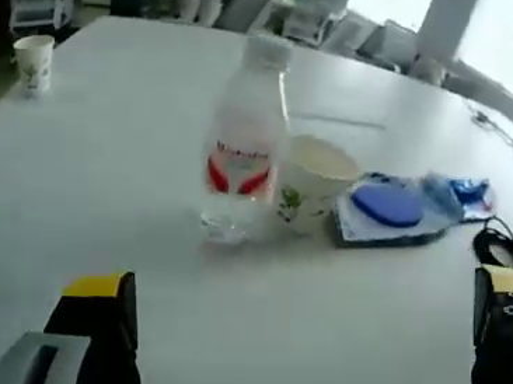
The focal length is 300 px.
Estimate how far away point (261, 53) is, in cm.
17.8
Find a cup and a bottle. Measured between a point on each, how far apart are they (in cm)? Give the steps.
Cup: at (318, 170), depth ≈ 27.0 cm
Bottle: at (250, 125), depth ≈ 18.9 cm
Gap across the image ≈ 6.1 cm
Depth gap = 27.0 - 18.9 = 8.1 cm
Distance = √(gap across the image² + depth gap²) = √(6.1² + 8.1²) = 10.1 cm
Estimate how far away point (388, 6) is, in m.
3.504
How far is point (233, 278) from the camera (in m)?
0.223
